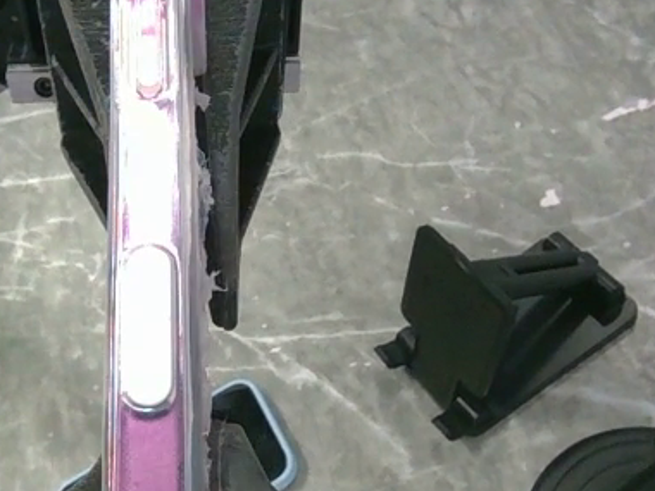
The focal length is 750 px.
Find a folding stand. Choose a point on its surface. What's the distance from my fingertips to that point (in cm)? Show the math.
Where the fingertips would meet: at (196, 437), depth: about 14.9 cm
Folding stand: at (488, 298), depth: about 33.1 cm
Forward = object depth - fingertip depth = 33.1 - 14.9 = 18.2 cm
Right of the fingertips: about 12.2 cm
Down from the fingertips: about -3.8 cm
Total distance = sqrt(forward^2 + right^2 + down^2) = sqrt(18.2^2 + 12.2^2 + (-3.8)^2) = 22.2 cm
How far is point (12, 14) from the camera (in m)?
0.272
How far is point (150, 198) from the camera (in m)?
0.095
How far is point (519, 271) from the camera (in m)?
0.374
